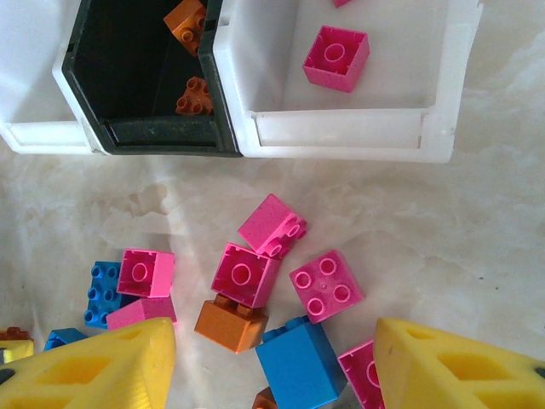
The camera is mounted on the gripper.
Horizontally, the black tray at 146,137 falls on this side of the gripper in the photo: left
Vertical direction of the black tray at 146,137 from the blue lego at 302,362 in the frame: up
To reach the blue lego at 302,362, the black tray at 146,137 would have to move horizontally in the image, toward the right.
